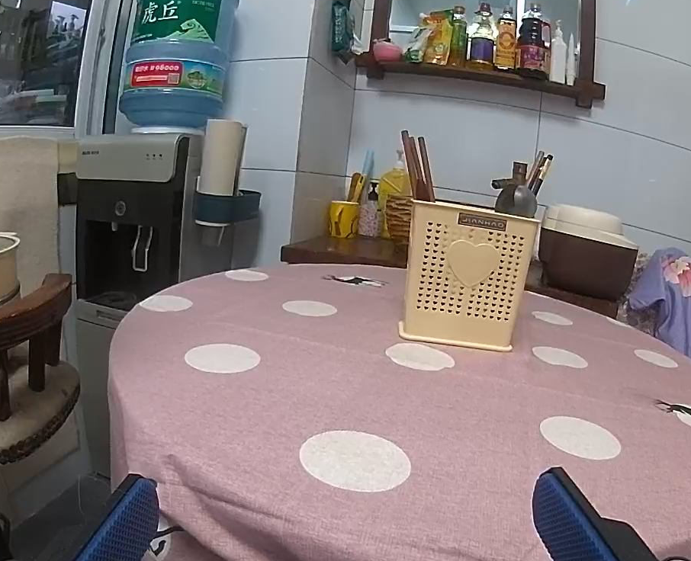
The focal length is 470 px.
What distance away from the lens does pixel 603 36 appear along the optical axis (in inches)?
46.96

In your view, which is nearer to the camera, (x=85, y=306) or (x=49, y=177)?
(x=49, y=177)

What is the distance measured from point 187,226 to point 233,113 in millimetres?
373

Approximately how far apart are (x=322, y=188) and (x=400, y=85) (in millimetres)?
450

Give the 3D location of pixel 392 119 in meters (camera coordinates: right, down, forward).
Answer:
(0.150, -0.525, 1.453)

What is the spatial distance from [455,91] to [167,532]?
1.435m

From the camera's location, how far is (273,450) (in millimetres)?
280

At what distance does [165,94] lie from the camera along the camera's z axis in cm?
96.2

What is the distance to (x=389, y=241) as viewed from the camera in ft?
4.471

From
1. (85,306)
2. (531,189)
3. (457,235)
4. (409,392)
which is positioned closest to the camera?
(409,392)

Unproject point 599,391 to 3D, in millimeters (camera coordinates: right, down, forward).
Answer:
(261, 107, 421)

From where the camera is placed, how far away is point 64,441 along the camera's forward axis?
1082 millimetres

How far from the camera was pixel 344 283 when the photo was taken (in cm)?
77.5

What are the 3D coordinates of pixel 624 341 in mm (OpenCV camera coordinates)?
(430, 81, 626)

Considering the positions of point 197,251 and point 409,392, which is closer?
point 409,392

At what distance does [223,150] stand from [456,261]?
649 millimetres

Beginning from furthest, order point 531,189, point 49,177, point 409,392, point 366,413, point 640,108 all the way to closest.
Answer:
1. point 640,108
2. point 49,177
3. point 531,189
4. point 409,392
5. point 366,413

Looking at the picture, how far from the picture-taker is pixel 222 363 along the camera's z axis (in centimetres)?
40.6

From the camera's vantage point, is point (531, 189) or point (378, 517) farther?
point (531, 189)

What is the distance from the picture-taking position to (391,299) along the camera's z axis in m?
0.702

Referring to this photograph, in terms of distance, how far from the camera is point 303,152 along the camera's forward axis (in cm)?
116.8

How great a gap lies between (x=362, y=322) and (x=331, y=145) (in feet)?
2.952

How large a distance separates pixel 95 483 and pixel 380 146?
1389 millimetres
